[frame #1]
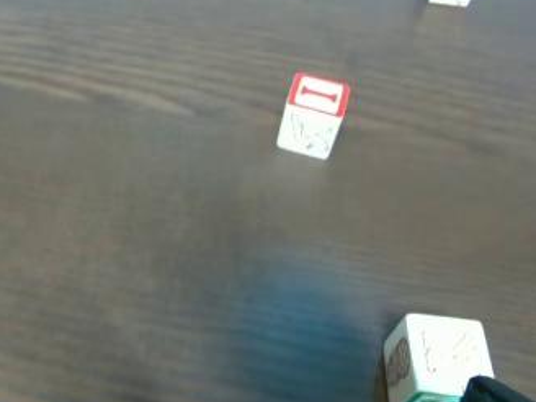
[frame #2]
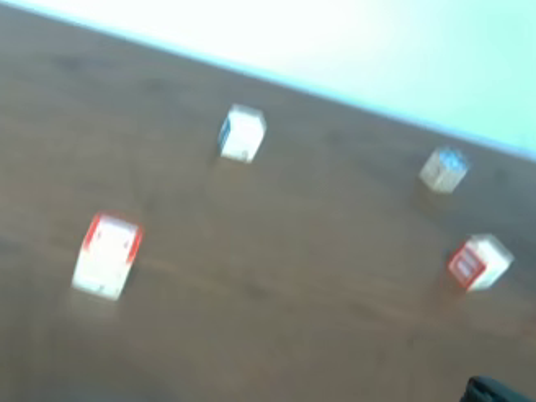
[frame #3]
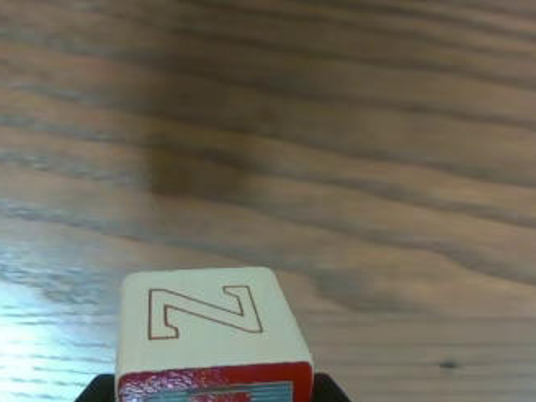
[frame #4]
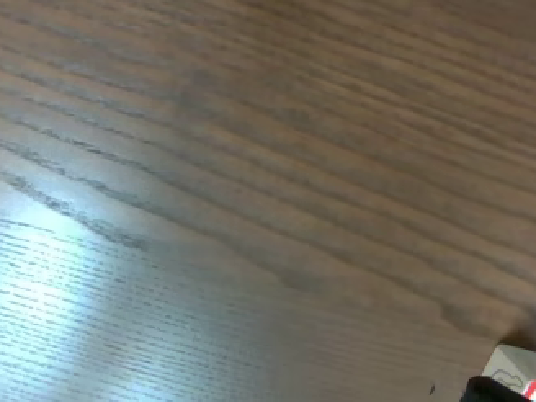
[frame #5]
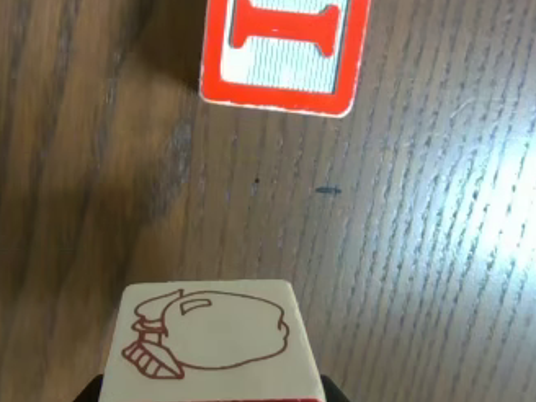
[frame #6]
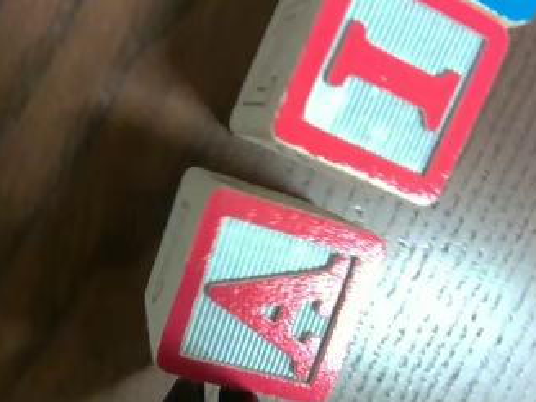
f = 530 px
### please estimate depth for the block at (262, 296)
approx. 0.082 m

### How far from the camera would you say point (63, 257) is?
approx. 0.101 m

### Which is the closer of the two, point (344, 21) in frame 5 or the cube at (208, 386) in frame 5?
the cube at (208, 386) in frame 5

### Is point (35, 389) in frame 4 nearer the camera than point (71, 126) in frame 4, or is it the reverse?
point (71, 126) in frame 4

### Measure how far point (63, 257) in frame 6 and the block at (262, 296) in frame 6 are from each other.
approx. 0.044 m

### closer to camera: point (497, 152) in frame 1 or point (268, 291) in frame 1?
point (268, 291) in frame 1

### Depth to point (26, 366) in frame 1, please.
approx. 0.202 m

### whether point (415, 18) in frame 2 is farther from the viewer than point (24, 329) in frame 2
yes

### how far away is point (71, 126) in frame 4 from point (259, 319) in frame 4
approx. 0.127 m

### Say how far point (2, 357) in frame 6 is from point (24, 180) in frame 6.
approx. 0.036 m

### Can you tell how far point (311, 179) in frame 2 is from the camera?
approx. 0.512 m

